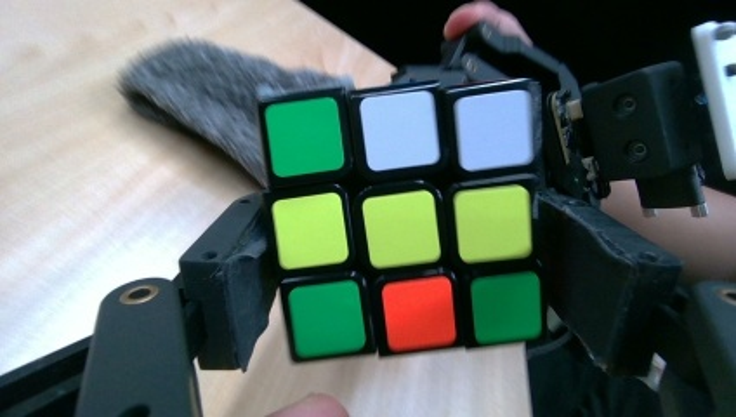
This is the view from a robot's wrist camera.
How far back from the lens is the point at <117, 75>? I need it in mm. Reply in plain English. The point at <117, 75> lies at roughly 232 mm from the camera.
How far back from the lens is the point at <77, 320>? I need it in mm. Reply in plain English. The point at <77, 320> lies at roughly 139 mm from the camera.
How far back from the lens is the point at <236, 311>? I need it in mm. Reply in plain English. The point at <236, 311> lies at roughly 72 mm from the camera.
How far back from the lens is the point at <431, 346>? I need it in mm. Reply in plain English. The point at <431, 346> lies at roughly 83 mm from the camera.
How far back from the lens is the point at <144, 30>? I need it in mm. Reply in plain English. The point at <144, 30> lies at roughly 278 mm from the camera.
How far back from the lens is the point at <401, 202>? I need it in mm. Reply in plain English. The point at <401, 202> lies at roughly 78 mm from the camera.
